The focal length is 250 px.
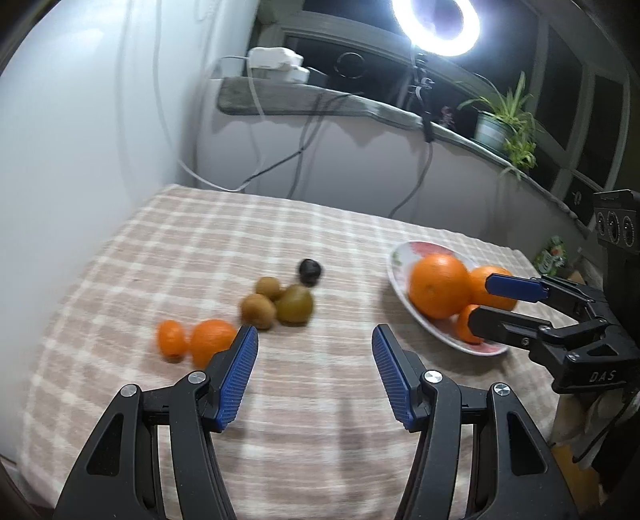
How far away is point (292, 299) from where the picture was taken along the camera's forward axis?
196 mm

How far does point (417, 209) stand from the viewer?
0.57 metres

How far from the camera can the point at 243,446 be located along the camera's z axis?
115mm

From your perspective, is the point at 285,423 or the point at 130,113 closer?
the point at 285,423

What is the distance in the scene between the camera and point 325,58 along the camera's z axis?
44.27 inches

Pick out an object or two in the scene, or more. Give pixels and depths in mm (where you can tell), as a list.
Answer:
- potted plant (504, 119)
- dark chestnut-like fruit (310, 271): 239 mm
- ring light (435, 22)
- stone sill (360, 106): 408 mm

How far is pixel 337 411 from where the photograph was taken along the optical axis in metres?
0.15

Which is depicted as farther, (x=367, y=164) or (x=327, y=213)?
(x=367, y=164)

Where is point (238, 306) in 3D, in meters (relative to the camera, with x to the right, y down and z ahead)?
(-0.066, 0.035, 0.203)

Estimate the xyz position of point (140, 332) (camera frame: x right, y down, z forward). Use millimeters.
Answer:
(-140, 53, 155)

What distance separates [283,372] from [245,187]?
1.516ft

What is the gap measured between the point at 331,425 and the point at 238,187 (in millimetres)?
513

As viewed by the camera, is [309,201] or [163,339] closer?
[163,339]

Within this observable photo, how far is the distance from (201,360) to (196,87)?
49.8cm

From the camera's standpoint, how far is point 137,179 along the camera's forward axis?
27.3cm

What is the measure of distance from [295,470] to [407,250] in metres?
0.26

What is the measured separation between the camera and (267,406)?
141mm

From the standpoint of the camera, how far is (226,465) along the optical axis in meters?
0.10
